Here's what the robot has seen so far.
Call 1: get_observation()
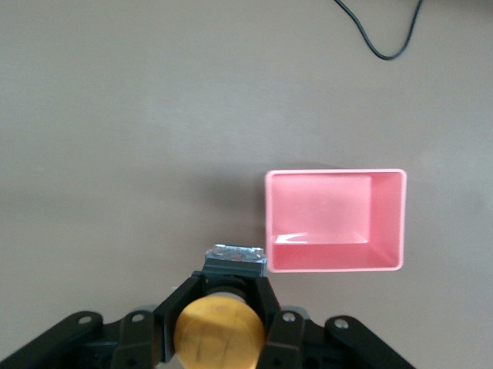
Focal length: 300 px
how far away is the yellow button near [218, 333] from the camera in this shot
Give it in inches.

About 4.7 in

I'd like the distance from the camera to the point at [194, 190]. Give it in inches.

About 14.9 in

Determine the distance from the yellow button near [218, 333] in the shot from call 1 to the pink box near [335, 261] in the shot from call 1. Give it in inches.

About 9.6 in

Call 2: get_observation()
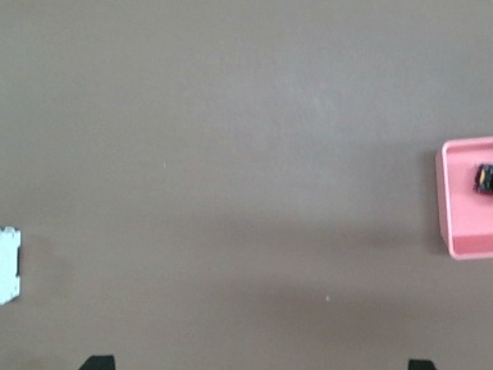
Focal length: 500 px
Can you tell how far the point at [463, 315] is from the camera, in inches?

About 20.0 in

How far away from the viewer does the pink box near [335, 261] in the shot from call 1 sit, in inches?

About 13.3 in

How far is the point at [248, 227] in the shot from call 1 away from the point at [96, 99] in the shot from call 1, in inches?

About 9.8 in

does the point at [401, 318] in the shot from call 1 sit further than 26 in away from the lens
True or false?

False

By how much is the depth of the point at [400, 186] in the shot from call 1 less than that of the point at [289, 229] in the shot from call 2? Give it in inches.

8.8 in

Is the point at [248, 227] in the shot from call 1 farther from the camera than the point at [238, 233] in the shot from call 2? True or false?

False

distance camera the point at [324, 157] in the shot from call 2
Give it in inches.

About 20.7 in

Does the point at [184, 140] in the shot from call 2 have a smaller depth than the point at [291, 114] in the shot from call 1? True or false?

False

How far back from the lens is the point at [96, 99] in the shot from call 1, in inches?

About 14.4 in

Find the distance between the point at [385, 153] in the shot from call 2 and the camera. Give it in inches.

About 20.2 in

